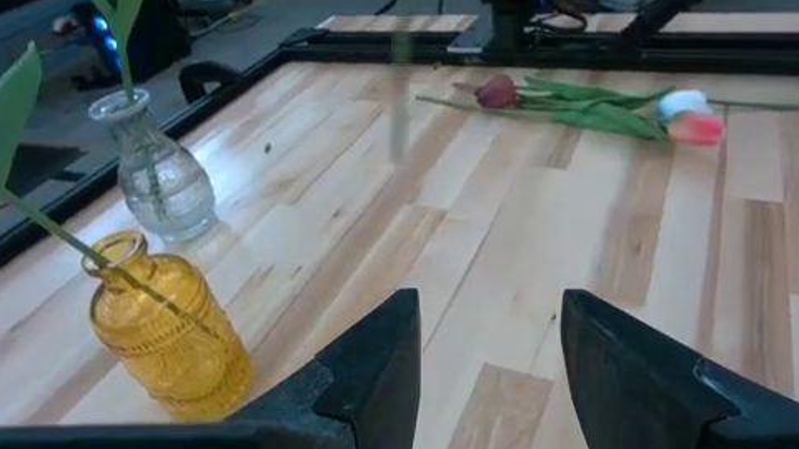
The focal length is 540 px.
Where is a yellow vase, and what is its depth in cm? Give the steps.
Location: (178, 348)
Endpoints: (124, 363), (208, 288)
Apparent size = √((208 − 124)² + (363 − 288)²) = 113 px
Real size ≈ 6.2 cm
Distance = focal length × real size / apparent size = 540 × 6.2 / 113 = 29.6 cm
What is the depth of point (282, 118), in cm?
68.6
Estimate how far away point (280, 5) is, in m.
3.999
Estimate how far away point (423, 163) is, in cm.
55.0
